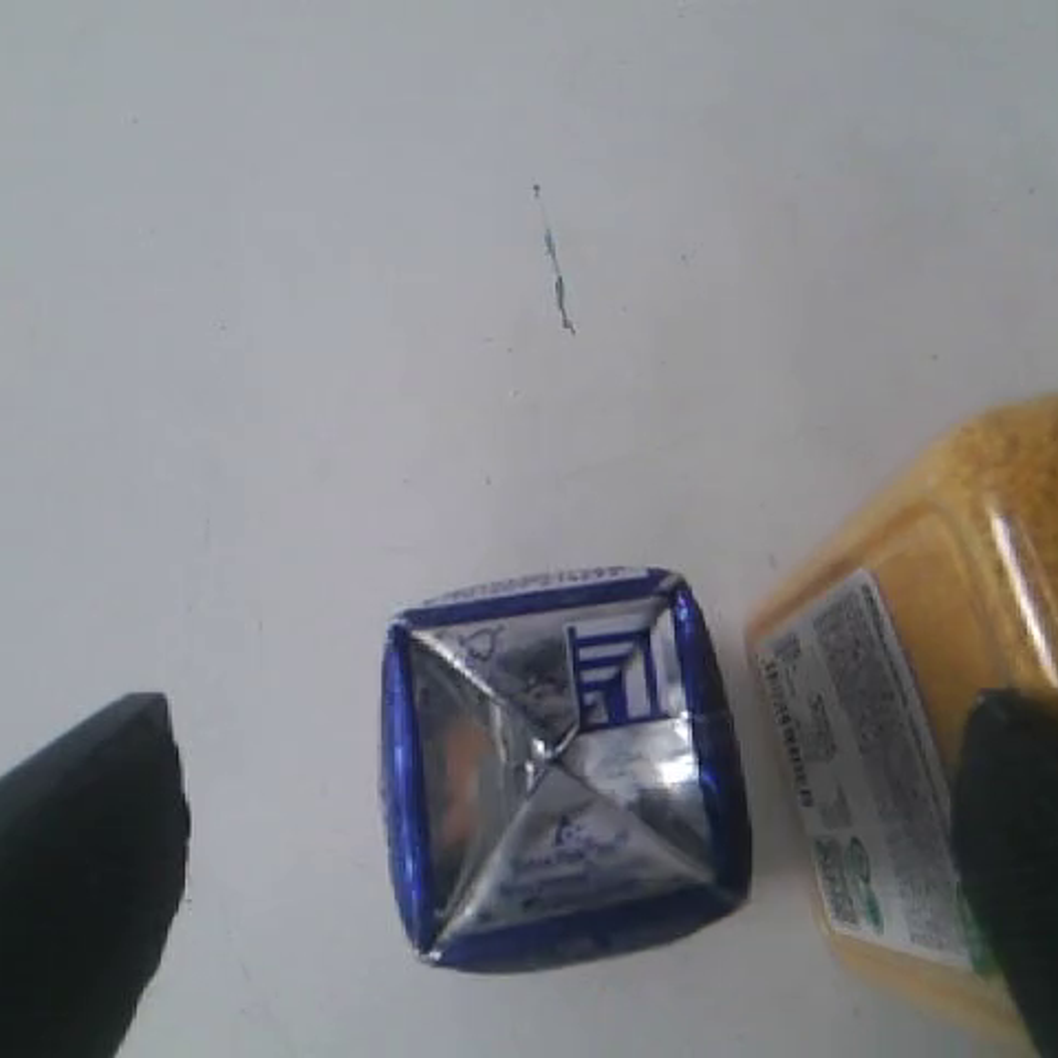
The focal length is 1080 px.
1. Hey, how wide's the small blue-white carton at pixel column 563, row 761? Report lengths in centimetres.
Best guess: 4.9cm.
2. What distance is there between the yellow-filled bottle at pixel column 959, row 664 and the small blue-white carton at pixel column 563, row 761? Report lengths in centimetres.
My estimate is 5.3cm.
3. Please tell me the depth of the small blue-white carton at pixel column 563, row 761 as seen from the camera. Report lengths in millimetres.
I'd estimate 147mm.
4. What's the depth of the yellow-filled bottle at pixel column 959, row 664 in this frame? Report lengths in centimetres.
It's about 12.7cm away.
